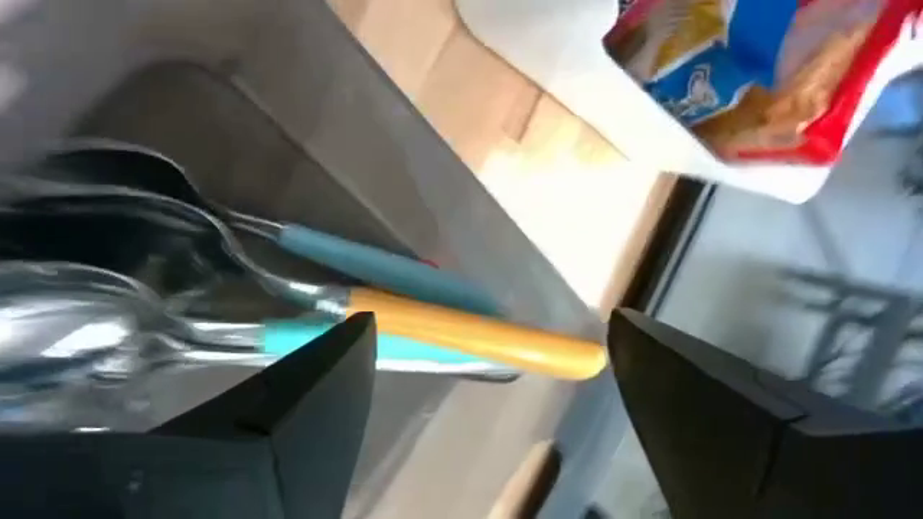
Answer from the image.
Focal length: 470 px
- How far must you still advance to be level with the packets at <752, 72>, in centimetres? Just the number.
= 4.9
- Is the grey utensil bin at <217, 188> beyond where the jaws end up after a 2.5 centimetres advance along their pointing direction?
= yes
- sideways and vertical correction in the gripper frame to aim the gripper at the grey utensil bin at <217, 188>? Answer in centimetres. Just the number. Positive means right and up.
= [-8.9, 2.3]
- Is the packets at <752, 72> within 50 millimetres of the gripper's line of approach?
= no
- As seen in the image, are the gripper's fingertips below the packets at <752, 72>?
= yes
